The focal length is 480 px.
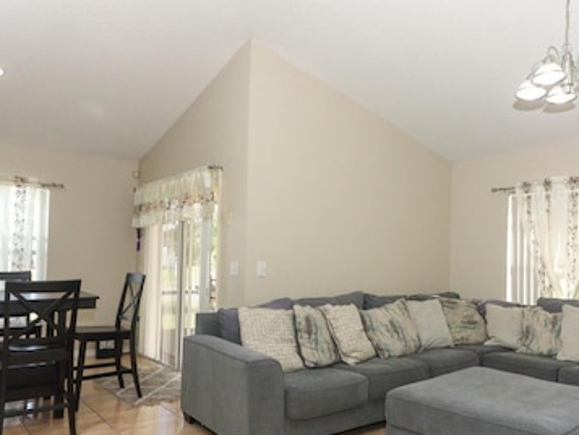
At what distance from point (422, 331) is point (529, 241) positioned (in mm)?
1540

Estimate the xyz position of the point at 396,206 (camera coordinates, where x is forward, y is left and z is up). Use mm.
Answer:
(4908, -1132, 107)

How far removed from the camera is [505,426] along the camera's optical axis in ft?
7.03

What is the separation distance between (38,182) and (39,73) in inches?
64.6

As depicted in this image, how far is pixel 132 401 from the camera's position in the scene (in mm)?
4144

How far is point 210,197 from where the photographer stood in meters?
4.37

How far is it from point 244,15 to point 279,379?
2.59 meters

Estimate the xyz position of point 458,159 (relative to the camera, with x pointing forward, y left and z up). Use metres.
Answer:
(5.31, -1.94, 0.66)

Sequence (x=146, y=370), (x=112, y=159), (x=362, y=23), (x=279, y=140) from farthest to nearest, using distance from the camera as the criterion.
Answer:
(x=112, y=159), (x=146, y=370), (x=279, y=140), (x=362, y=23)

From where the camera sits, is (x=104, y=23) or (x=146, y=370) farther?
(x=146, y=370)

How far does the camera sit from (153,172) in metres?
5.82

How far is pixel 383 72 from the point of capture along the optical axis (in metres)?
4.04

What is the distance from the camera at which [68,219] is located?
5.79 m

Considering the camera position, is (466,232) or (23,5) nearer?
(23,5)

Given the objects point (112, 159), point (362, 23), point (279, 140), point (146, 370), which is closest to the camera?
point (362, 23)

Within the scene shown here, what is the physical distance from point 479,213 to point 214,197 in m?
2.81

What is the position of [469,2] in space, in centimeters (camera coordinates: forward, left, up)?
(301, -116, 137)

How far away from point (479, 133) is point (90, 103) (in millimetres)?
3714

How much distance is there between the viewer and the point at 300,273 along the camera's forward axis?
4.18m

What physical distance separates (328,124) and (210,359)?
2319 mm

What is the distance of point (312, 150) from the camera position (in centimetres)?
432

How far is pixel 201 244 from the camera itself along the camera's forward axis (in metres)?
4.65
